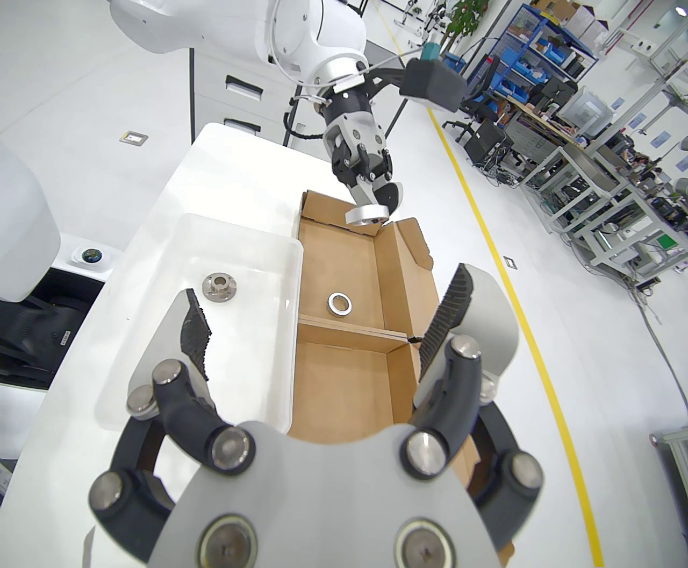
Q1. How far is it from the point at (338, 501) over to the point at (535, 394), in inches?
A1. 80.4 in

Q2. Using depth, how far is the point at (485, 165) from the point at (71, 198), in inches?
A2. 156.9 in

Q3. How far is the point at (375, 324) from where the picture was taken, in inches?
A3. 20.9 in

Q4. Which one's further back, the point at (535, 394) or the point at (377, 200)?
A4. the point at (535, 394)

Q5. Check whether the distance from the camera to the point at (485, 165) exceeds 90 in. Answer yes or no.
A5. yes

